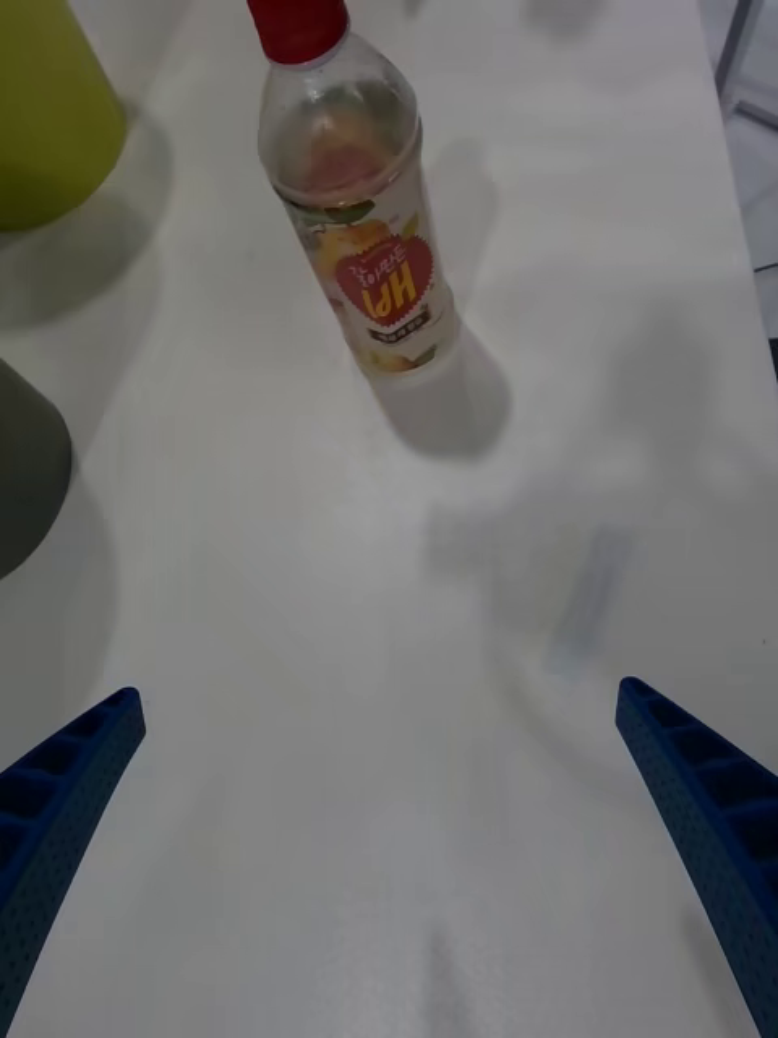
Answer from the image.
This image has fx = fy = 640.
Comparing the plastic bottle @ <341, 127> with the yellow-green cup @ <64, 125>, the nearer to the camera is the plastic bottle.
